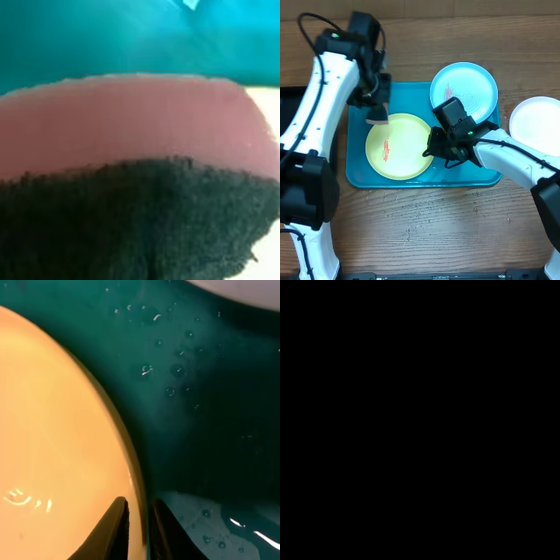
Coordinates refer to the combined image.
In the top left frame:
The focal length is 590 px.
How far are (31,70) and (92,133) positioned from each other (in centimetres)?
11.9

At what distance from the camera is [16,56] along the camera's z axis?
20.2cm

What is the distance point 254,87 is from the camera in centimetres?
21.5

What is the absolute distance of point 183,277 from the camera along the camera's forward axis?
0.09m

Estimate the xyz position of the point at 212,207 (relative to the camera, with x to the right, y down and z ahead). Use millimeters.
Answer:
(12, 11, 94)

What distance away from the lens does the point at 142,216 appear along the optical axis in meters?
0.09

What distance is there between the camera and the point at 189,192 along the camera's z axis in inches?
3.56

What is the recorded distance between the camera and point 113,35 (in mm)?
205

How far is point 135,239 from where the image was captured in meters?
0.09

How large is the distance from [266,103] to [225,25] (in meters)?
0.03

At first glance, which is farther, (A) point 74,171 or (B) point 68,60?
(B) point 68,60

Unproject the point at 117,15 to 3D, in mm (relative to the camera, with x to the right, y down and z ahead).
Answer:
(-8, -42, 203)

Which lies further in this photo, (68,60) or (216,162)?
(68,60)

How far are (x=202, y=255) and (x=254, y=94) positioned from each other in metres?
0.12

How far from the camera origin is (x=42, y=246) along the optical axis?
8.7 cm
